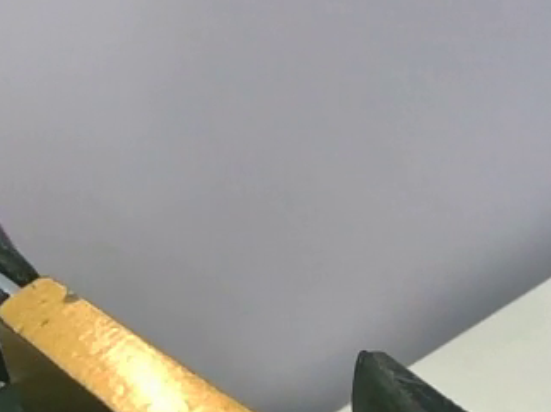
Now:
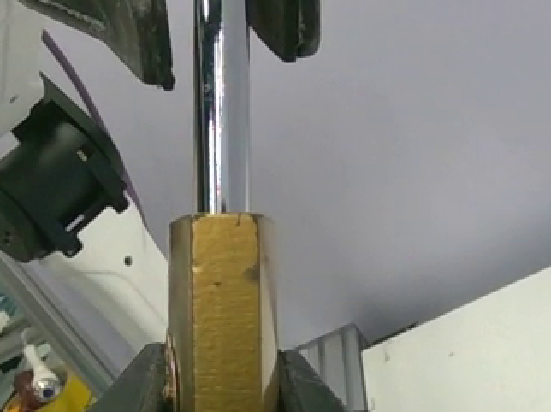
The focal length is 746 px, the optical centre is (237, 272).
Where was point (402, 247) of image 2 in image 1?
[297, 346]
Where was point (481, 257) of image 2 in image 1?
[374, 347]
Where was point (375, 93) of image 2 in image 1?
[249, 203]
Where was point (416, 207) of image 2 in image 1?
[304, 306]
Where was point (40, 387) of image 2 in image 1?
out of view
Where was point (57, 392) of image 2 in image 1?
out of view
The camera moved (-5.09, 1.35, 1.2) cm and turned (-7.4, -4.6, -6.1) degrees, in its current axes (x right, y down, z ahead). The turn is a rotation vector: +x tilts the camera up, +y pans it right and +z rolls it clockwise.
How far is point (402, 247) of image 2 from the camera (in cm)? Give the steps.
Match in image 1: (297, 346)
Lens distortion: small
Corrected for the turn = (297, 346) rotated by (7.4, 4.6, 6.1) degrees = (354, 259)
Disparity in x = 354 - 402 = -48 px
Pixels from centre = 354 - 237 = 117 px
Depth = (focal length × move right - pixels from centre × move ahead) / disparity = (746 × (-5.09) - 117 × 1.2) / (-48) = (-3797.14 - 140.4) / (-48) = -3937.54 / (-48) = 82.0 cm
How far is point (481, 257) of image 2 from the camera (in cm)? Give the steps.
Match in image 1: (374, 347)
Lens distortion: small
Corrected for the turn = (374, 347) rotated by (7.4, 4.6, 6.1) degrees = (432, 269)
Disparity in x = 432 - 481 = -49 px
Pixels from centre = 432 - 237 = 195 px
Depth = (focal length × move right - pixels from centre × move ahead) / disparity = (746 × (-5.09) - 195 × 1.2) / (-49) = (-3797.14 - 234) / (-49) = -4031.14 / (-49) = 82.3 cm
